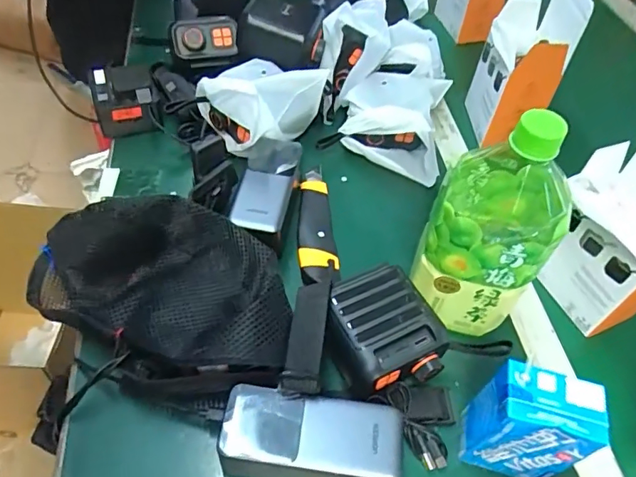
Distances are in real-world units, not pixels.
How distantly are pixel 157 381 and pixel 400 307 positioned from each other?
0.201 meters

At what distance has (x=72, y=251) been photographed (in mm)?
449

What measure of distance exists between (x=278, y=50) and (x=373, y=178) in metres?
0.187

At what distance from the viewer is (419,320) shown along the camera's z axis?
0.409 metres

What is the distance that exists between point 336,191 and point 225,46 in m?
0.219

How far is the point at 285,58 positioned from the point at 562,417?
464mm

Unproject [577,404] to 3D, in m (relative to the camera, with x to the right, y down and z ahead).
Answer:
(0.169, 0.107, 0.324)

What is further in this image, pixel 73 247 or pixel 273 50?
pixel 273 50

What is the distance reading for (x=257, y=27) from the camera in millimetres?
571

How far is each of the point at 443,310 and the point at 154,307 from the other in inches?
9.85

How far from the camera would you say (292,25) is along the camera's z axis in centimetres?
60.1

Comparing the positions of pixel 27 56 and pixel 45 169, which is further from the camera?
pixel 27 56

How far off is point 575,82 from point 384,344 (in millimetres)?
751

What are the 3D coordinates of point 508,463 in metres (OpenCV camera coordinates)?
(0.143, 0.169, 0.376)

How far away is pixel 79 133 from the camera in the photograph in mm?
1409

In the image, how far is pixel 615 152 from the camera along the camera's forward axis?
429mm

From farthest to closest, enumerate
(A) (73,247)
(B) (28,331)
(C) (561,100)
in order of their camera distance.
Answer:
(B) (28,331) > (C) (561,100) > (A) (73,247)

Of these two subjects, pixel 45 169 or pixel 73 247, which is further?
pixel 45 169

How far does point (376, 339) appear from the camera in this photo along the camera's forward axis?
0.401 metres

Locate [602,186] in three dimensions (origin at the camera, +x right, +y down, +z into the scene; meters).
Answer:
(0.245, -0.045, 0.431)

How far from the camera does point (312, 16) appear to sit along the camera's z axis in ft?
1.980

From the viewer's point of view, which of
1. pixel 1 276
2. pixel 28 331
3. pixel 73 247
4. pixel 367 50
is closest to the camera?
pixel 73 247

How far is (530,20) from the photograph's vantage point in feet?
1.896
